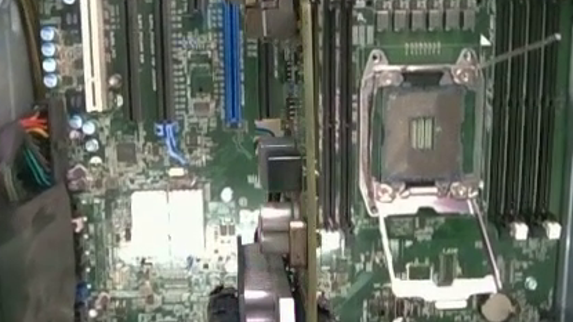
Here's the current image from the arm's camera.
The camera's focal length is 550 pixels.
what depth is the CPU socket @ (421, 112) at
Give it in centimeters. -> 33.2 centimeters.
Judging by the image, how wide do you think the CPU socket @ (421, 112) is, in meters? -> 0.075 meters.
